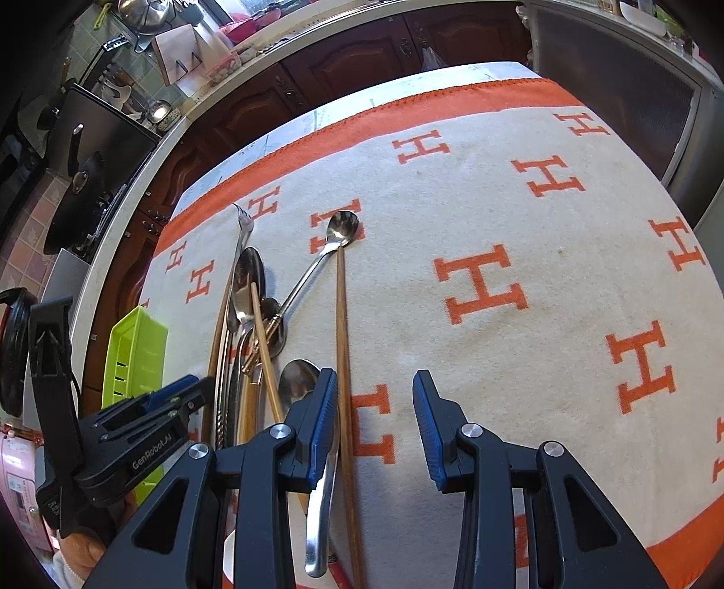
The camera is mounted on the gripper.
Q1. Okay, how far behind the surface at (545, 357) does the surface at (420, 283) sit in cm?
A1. 4 cm

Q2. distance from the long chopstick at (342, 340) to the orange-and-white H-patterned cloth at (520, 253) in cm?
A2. 12 cm

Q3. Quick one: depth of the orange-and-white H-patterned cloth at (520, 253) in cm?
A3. 15 cm

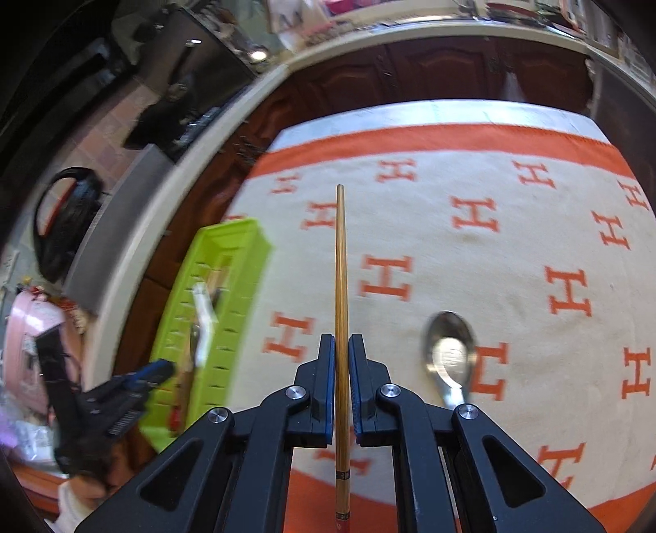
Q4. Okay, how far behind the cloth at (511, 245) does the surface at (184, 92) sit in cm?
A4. 26 cm

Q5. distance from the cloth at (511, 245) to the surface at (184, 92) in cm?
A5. 81 cm

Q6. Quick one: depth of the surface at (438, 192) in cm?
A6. 25 cm

